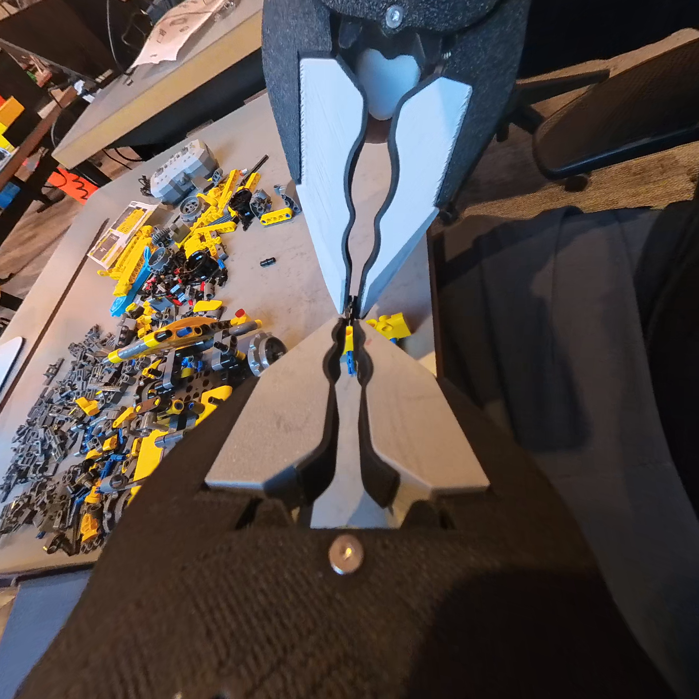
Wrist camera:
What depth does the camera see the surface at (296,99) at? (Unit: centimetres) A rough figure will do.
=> 11 cm
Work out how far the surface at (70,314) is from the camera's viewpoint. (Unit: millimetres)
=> 446 mm
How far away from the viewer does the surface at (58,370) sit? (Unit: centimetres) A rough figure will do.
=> 38 cm
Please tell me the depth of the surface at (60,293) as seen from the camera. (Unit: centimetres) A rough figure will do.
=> 50 cm
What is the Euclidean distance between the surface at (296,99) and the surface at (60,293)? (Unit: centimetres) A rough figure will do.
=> 61 cm
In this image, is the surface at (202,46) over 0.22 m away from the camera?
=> yes
